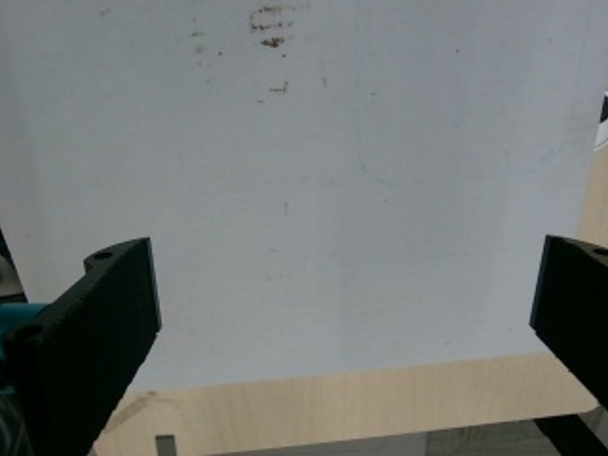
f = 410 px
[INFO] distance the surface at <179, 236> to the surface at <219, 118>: 0.105m
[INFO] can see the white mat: yes
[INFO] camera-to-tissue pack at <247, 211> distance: not in frame
